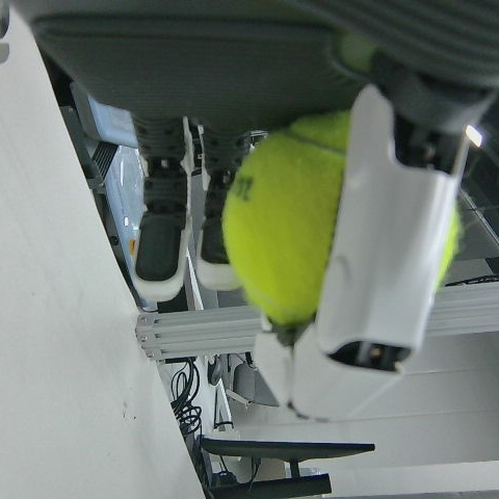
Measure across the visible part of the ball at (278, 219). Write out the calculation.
Physical size ≈ 4.3 cm
Endpoints: (264, 313), (295, 120)
Apparent size = √((295 − 264)² + (313 − 120)²) = 195 px
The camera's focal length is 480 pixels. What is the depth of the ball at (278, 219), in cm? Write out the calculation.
Depth = focal length × physical size ÷ apparent size = 480 × 4.3 ÷ 195 = 10.6 cm
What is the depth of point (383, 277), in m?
0.081
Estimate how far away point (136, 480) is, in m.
0.646
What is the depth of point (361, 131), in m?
0.081
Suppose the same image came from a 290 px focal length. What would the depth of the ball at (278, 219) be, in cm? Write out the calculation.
Depth = focal length × physical size ÷ apparent size = 290 × 4.3 ÷ 195 = 6.4 cm
